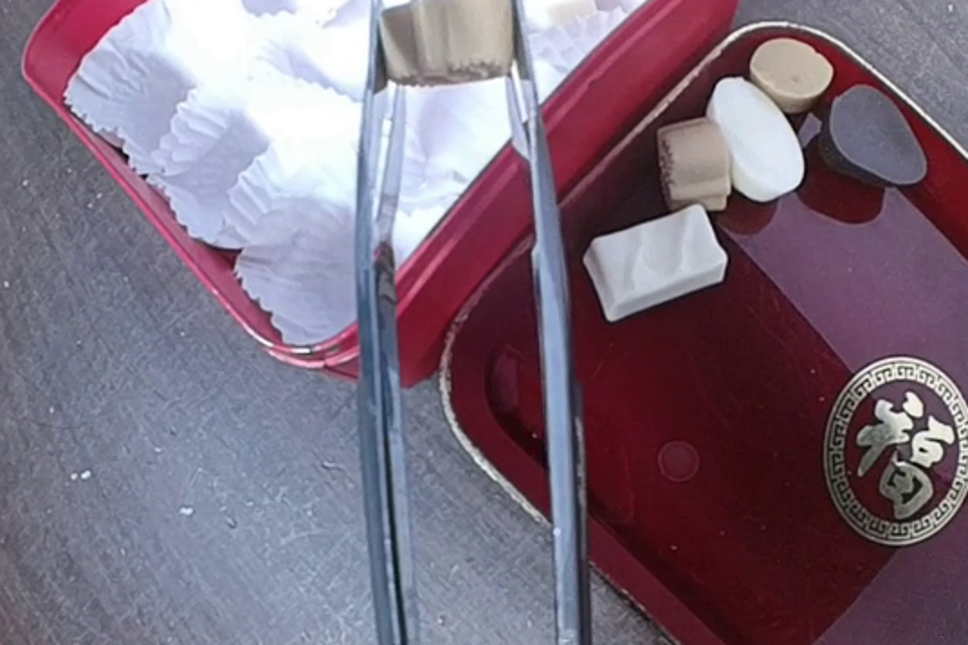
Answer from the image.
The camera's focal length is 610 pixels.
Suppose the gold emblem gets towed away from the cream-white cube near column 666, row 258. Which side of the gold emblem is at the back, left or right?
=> Left
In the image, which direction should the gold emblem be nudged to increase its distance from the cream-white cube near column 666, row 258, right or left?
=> Right
